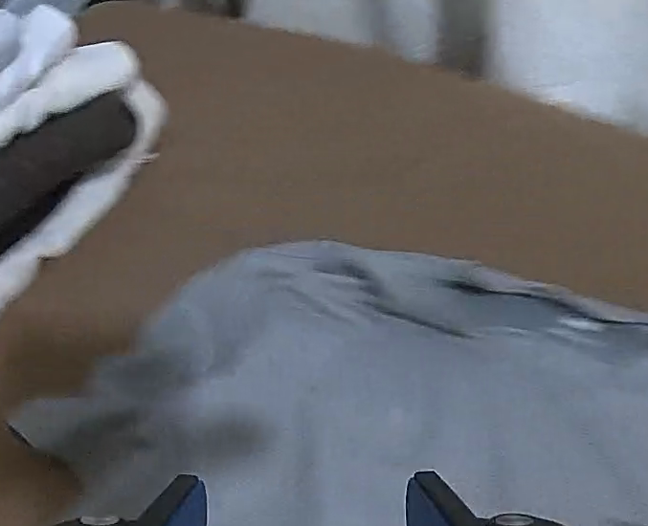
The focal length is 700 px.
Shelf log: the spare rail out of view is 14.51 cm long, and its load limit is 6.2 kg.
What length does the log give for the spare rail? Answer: The log gives the spare rail's length as 14.51 cm.
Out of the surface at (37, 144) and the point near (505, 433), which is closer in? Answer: point near (505, 433)
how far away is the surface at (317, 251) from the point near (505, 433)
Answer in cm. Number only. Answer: 19.6
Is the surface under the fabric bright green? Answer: No, it's brown.
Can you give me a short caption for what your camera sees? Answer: A crumpled piece of cloth lies in front of a gripper, with more fabric stacked off to one side.
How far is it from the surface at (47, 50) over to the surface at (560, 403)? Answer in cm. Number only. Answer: 46.4
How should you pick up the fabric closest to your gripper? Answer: Pinch a raised fold or an edge gently and lift slowly so it doesn't snag or bunch up further.
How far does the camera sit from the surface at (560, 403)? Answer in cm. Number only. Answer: 41.0
